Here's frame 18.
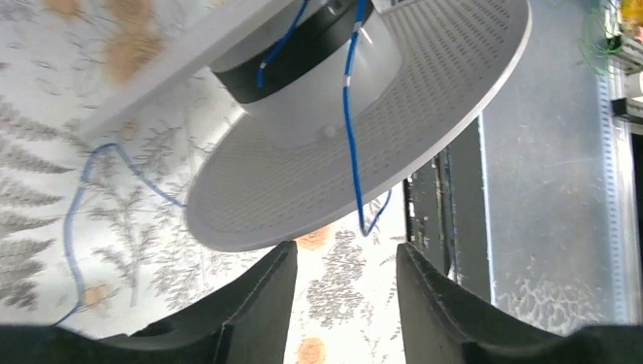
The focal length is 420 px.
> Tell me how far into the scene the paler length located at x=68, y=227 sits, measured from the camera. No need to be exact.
261 mm
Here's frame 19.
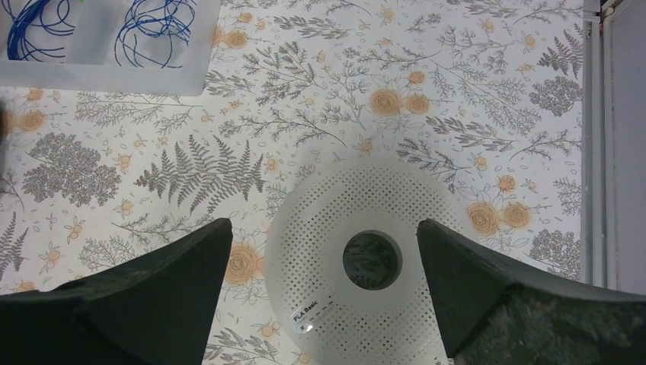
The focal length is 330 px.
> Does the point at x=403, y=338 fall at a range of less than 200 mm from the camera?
No
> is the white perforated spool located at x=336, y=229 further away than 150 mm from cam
Yes
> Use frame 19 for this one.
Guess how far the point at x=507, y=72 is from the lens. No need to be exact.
430 mm
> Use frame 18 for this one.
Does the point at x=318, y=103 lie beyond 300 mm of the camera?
No
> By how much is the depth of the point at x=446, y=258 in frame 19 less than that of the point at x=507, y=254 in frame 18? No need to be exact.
381 mm
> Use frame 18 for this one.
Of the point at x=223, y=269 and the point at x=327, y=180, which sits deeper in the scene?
The point at x=223, y=269
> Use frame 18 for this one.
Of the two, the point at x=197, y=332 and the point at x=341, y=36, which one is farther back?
The point at x=341, y=36
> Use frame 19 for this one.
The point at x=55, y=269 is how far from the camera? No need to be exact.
370 mm
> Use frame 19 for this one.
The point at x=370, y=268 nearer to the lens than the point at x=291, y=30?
Yes
